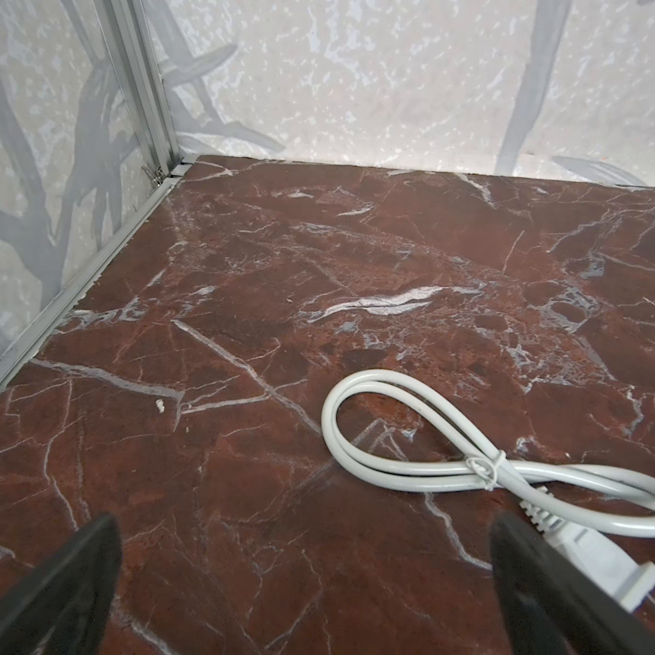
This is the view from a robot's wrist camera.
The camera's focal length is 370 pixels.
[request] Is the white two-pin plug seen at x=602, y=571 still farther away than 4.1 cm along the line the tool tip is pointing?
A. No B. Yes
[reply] A
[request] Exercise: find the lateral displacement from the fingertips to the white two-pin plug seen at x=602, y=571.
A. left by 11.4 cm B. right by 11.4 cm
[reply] B
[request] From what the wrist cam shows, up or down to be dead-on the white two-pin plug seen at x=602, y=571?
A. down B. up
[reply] A
